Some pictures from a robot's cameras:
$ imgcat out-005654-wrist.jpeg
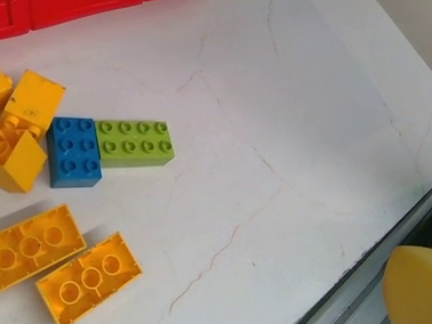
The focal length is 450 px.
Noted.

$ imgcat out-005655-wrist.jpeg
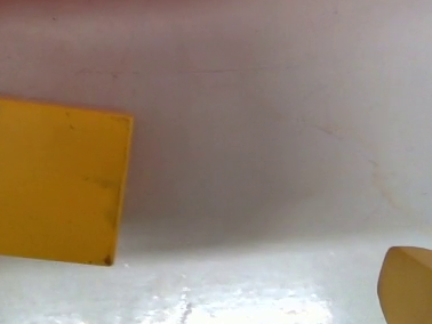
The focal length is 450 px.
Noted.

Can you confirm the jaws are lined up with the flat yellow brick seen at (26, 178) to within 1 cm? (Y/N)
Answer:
N.
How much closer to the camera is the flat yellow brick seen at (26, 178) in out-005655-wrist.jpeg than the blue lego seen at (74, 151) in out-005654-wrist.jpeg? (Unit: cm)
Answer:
22.4 cm.
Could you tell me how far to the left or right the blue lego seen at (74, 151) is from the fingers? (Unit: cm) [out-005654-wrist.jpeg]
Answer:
Left 5.7 cm.
